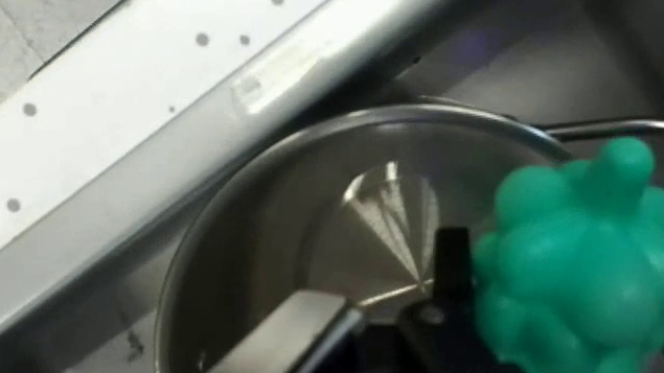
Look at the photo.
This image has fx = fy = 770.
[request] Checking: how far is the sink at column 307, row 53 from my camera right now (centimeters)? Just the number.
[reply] 16.4
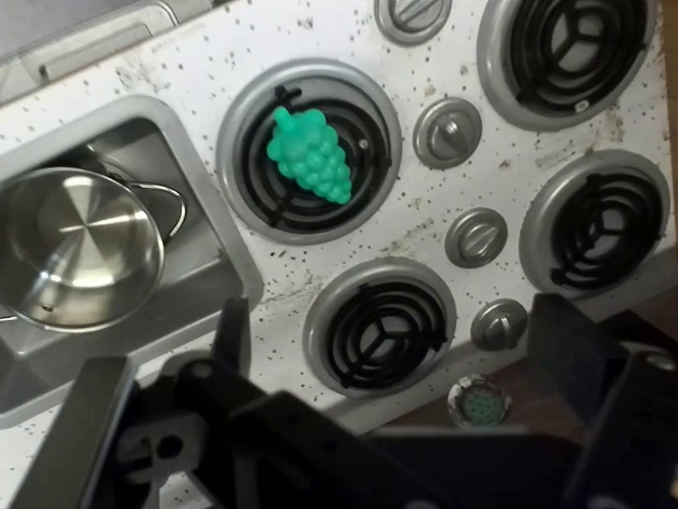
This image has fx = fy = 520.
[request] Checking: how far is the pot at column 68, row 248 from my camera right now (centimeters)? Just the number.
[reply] 37.4
